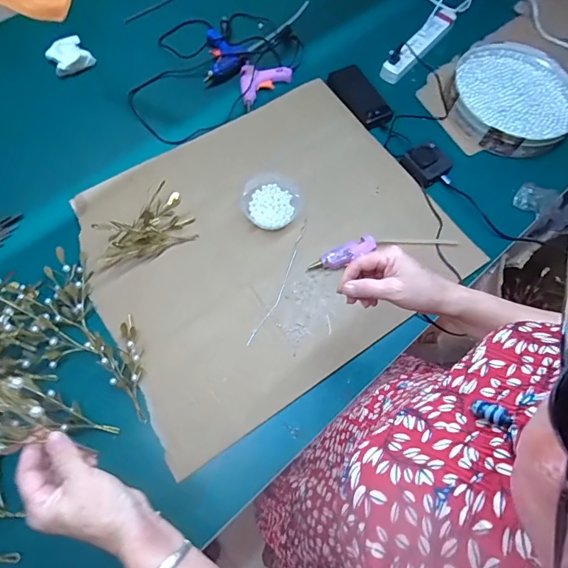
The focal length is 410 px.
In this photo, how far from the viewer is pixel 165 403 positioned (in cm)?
62.8

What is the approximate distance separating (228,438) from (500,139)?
758mm

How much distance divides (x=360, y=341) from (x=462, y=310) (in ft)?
0.801

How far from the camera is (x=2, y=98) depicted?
0.868 meters

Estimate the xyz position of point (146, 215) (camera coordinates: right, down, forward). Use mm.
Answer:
(-231, -116, 684)

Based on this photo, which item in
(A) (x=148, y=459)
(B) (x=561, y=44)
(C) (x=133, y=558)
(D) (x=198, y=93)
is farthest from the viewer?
(B) (x=561, y=44)

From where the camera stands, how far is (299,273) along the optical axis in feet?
2.325

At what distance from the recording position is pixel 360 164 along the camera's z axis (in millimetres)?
795

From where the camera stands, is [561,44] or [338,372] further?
[561,44]

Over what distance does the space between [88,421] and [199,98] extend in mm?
671

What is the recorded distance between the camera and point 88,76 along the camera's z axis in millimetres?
916

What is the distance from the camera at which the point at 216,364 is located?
660mm

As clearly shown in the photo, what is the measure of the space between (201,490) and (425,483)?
1.436 feet

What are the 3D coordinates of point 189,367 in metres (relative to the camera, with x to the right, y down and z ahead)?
(-0.152, 0.134, 0.653)

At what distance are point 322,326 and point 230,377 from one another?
0.564ft

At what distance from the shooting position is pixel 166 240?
0.706 meters

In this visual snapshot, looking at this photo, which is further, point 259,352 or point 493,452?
point 259,352

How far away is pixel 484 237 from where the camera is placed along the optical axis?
2.536 feet

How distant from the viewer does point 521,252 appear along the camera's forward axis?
0.761m

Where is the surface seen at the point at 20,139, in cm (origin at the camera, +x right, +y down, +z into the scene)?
(-58.4, -32.1, 90.0)

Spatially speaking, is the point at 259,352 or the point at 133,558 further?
the point at 259,352

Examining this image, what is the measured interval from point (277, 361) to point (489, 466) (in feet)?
1.512

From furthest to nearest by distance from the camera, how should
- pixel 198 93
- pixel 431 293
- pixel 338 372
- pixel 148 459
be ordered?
pixel 198 93 > pixel 338 372 > pixel 148 459 > pixel 431 293
